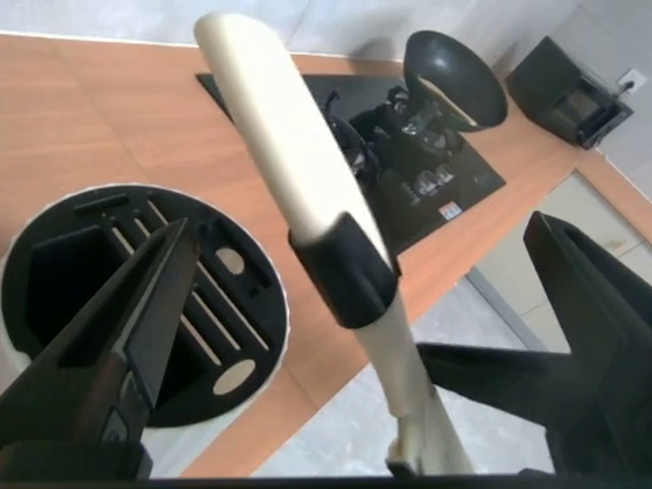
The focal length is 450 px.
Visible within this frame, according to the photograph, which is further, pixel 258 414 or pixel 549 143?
pixel 549 143

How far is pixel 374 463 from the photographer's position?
138.2cm

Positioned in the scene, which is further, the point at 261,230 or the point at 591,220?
the point at 591,220

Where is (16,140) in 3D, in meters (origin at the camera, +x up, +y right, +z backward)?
(0.111, -0.329, -0.468)

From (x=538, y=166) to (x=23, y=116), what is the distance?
1.239m

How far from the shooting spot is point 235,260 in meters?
0.268

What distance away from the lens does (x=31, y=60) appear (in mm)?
551

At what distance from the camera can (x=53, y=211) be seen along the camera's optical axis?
0.217 meters

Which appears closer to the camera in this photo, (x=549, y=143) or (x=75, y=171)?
(x=75, y=171)

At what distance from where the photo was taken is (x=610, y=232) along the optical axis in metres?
1.473

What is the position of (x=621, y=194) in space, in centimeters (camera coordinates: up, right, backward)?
(17.9, 106.5, -154.8)

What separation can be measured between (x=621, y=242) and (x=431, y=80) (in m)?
0.981

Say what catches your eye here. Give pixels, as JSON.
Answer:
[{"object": "knife", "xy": [279, 137]}]

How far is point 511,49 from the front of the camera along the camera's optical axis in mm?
1568

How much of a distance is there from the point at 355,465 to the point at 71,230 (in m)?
1.332

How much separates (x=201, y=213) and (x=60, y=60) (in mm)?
471

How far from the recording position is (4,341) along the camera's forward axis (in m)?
0.192

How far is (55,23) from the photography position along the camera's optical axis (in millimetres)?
591
